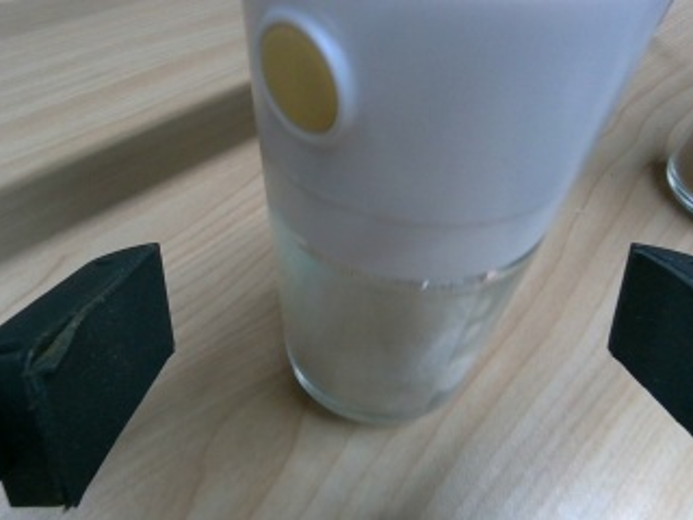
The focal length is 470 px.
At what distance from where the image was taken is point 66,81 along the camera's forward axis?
0.24m

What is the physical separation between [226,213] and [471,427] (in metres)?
0.12

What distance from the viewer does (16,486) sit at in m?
0.06

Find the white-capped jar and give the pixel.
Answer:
[401, 204]

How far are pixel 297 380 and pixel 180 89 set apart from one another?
0.17m

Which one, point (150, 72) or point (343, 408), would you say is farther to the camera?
point (150, 72)

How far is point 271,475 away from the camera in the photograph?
0.13 meters

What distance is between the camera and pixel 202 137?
21.7cm

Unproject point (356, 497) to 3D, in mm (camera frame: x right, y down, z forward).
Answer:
(3, 65, 128)

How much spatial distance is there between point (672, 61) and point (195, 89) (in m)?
0.29

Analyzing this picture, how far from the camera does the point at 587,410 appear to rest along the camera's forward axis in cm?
14.7

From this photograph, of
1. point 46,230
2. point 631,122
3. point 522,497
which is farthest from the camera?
point 631,122

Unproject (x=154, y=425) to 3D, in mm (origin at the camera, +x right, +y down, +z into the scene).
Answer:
(-57, 49, 139)

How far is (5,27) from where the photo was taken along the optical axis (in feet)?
0.86

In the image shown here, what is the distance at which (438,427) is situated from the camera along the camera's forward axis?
141 millimetres

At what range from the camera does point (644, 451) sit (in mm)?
140

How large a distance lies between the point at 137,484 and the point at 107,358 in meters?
0.08

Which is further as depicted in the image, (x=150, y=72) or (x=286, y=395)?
(x=150, y=72)
